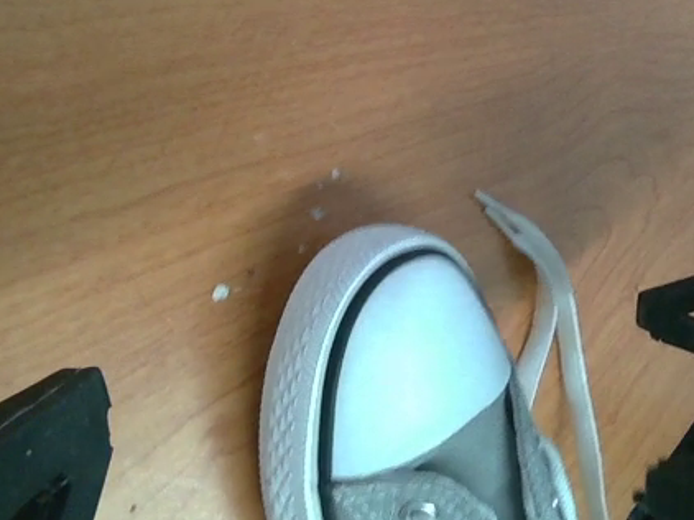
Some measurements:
what in-plane offset gets the end effector aligned with the shoe in the wrist cam view
Give it in centimeters. -> Left by 0.0 cm, then down by 6.9 cm.
